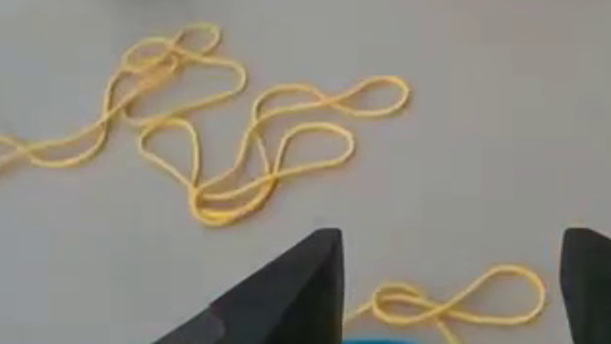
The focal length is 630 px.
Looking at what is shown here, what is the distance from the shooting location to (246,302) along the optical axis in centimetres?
7.9

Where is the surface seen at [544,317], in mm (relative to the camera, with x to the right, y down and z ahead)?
(94, 58, 238)

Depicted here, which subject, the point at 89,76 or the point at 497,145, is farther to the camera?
the point at 89,76

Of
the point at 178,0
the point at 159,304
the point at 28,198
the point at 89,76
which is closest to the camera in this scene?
the point at 159,304

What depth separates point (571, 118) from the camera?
306mm

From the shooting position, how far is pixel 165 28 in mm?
405

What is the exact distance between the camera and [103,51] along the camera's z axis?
0.396 m

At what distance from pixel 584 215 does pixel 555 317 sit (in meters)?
0.055

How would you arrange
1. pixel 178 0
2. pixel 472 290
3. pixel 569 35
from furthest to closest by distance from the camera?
pixel 178 0
pixel 569 35
pixel 472 290

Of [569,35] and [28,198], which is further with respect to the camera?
[569,35]

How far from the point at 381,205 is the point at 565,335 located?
0.320ft

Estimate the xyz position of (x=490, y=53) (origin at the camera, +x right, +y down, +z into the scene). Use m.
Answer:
(0.106, -0.068, 0.348)

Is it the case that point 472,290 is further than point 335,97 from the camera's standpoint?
No

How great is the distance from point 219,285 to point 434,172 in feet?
0.362

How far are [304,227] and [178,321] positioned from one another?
6.6 cm

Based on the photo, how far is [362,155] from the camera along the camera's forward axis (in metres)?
0.310

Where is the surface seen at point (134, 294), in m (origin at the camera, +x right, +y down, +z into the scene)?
(-0.070, 0.051, 0.277)

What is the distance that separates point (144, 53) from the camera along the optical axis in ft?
1.273

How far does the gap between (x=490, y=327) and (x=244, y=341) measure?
193mm

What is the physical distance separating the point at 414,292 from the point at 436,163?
7.3 cm

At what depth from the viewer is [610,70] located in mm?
325

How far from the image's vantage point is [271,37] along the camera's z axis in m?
0.384

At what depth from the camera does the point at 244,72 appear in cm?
36.4
